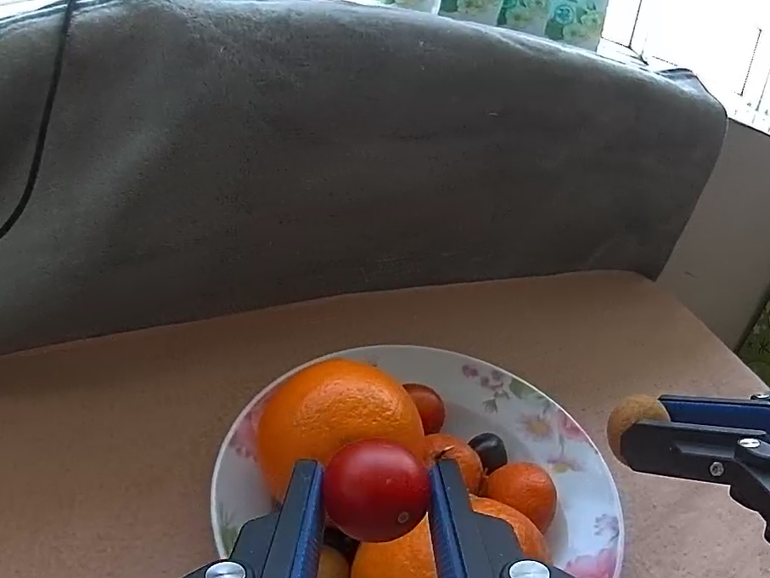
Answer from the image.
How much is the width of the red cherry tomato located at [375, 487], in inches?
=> 0.9 inches
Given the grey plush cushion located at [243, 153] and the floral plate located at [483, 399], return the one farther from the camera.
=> the floral plate
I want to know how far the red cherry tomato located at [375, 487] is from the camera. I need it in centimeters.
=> 10.5 centimeters
